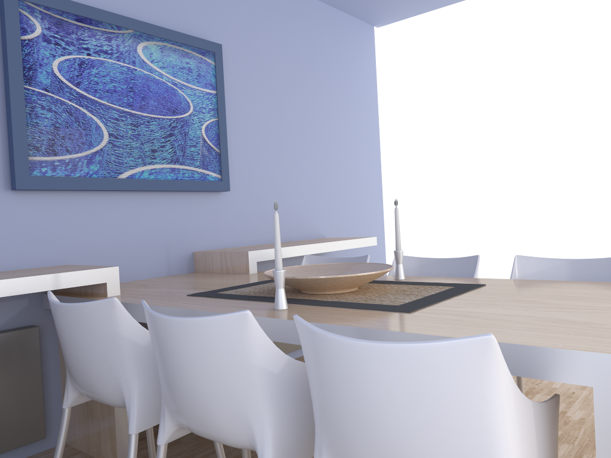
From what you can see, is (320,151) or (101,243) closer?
(101,243)

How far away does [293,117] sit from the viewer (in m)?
3.86

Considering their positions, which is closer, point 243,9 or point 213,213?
point 213,213

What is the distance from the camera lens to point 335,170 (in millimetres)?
4249

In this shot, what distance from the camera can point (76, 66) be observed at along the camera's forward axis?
253 cm

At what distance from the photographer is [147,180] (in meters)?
2.81

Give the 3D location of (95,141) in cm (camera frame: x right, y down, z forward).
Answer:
(-103, -43, 259)

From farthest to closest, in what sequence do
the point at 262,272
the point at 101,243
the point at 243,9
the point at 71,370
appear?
the point at 243,9 > the point at 262,272 > the point at 101,243 > the point at 71,370

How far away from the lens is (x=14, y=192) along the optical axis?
7.73ft

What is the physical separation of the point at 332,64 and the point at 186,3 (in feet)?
4.75

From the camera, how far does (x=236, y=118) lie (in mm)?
3421

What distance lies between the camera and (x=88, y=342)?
65.4 inches

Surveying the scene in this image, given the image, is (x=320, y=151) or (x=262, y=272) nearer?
(x=262, y=272)

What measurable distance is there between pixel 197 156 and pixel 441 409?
2438mm

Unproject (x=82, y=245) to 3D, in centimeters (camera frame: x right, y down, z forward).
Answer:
(-110, 8, 259)

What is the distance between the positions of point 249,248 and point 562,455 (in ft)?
6.17

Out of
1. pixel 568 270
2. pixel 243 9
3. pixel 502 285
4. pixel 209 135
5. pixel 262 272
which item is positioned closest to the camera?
pixel 502 285

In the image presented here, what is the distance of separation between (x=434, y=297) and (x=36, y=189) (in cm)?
179

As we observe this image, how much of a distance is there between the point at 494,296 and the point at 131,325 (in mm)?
1149

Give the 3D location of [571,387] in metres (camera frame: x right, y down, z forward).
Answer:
(1.45, 0.86, 2.89)

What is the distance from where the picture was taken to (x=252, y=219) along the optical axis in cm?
351

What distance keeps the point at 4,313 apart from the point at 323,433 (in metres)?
1.79

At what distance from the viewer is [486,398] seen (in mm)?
897
